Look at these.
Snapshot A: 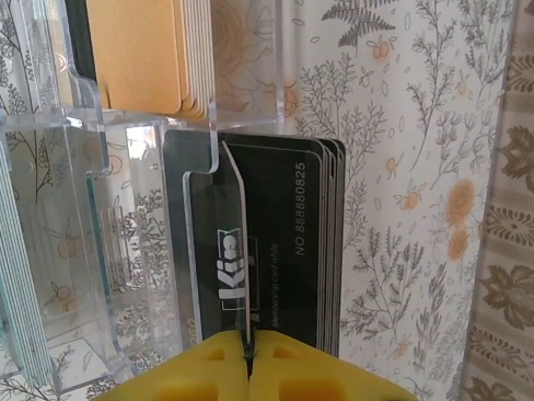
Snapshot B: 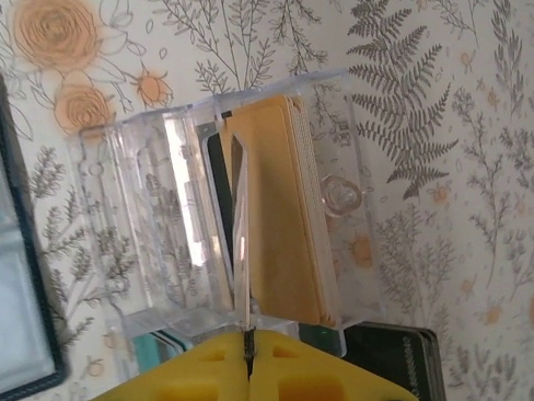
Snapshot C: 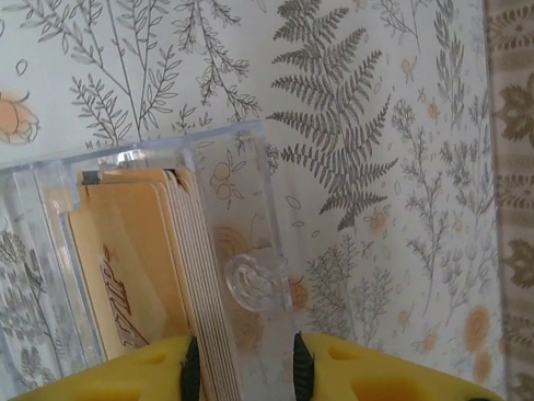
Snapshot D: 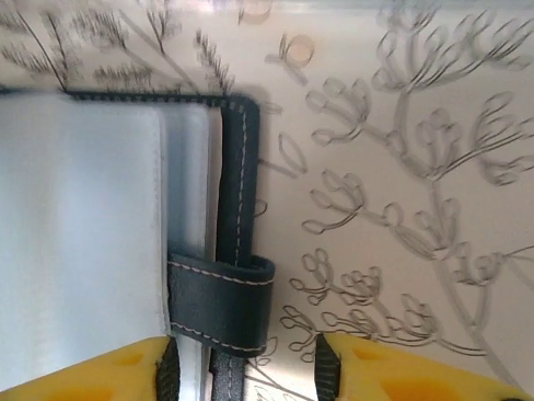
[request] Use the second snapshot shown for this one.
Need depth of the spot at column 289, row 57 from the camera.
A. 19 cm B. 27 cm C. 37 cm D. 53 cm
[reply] B. 27 cm
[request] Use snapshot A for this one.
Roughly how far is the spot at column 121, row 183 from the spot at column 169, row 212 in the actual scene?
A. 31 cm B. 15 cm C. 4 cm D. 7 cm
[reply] D. 7 cm
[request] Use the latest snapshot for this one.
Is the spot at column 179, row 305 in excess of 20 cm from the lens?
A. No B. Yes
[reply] A. No
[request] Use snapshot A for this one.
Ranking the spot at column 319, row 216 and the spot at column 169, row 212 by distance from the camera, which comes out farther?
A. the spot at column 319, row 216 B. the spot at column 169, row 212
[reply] B. the spot at column 169, row 212
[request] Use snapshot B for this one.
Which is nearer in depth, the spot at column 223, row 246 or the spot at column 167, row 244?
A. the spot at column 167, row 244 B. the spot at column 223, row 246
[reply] B. the spot at column 223, row 246
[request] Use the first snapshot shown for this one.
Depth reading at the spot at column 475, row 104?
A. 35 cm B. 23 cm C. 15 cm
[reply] A. 35 cm
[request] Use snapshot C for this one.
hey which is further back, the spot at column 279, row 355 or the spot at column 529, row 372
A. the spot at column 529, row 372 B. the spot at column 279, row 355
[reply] A. the spot at column 529, row 372
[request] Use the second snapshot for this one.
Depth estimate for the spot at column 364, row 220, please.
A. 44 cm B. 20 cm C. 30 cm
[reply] C. 30 cm
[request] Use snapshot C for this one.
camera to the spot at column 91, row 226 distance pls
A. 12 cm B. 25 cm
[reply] A. 12 cm
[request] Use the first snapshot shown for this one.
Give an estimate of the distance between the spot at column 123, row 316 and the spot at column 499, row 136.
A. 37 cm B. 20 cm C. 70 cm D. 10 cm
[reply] A. 37 cm
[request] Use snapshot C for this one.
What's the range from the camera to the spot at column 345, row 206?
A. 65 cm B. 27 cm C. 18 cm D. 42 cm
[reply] B. 27 cm
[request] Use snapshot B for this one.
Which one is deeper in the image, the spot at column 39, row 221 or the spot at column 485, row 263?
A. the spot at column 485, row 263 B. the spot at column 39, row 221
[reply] A. the spot at column 485, row 263
